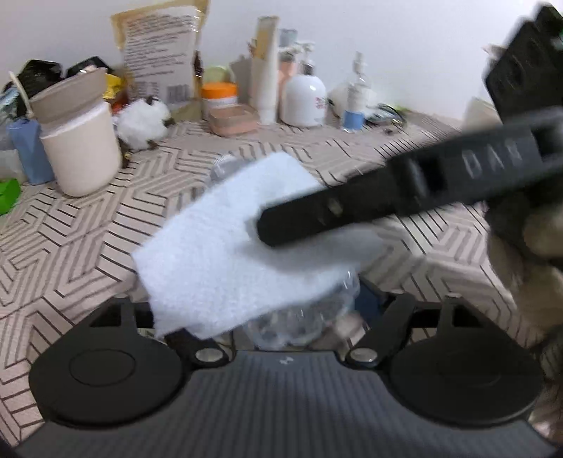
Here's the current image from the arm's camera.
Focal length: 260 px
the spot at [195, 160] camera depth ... 31 centimetres
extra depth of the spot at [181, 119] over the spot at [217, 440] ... 35 centimetres
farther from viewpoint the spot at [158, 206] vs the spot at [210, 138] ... the spot at [210, 138]
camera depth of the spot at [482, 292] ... 17 centimetres
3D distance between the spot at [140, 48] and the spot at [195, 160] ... 22 centimetres
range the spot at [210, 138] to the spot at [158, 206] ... 16 centimetres
